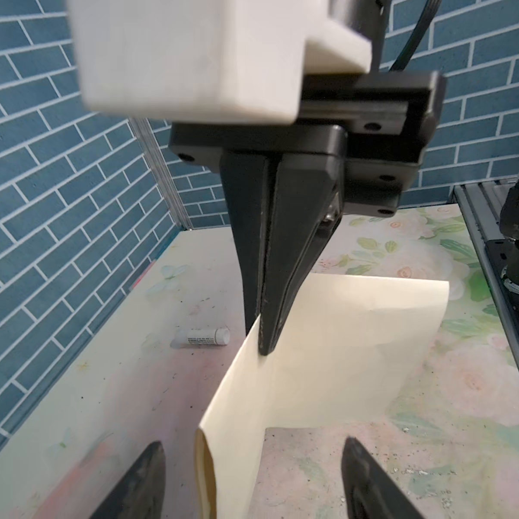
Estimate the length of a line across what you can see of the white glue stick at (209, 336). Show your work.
Actual size: about 9.4 cm
Edge pixels: (178, 338), (229, 336)
Apparent size = sqrt((229 - 178)^2 + (338 - 336)^2) = 51 px
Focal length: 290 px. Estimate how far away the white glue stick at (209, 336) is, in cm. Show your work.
Depth = focal length * actual size / apparent size = 290 * 9.4 / 51 = 53.5 cm
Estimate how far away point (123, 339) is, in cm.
58.8
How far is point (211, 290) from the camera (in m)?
0.626
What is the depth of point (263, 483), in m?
0.330
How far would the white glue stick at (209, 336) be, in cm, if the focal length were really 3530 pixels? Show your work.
Depth = focal length * actual size / apparent size = 3530 * 9.4 / 51 = 650.6 cm
